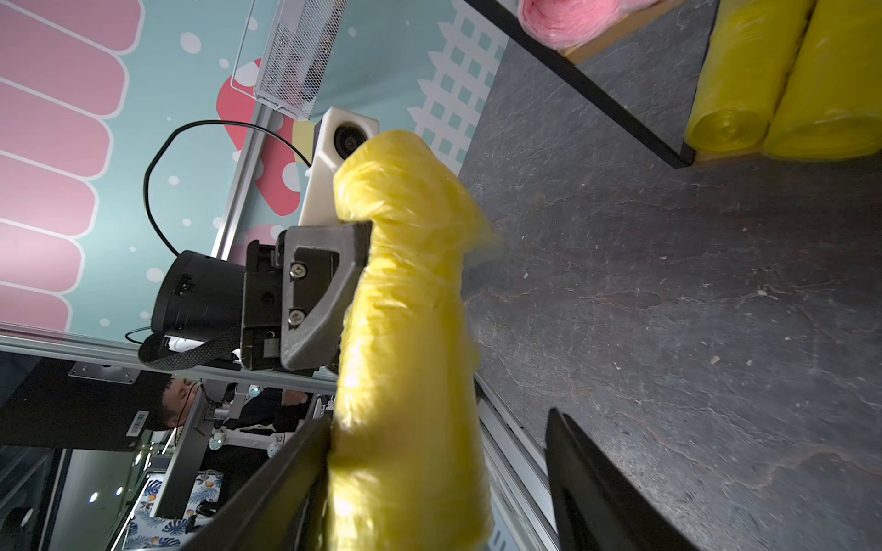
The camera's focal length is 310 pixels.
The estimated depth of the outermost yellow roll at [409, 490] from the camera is 3 in.
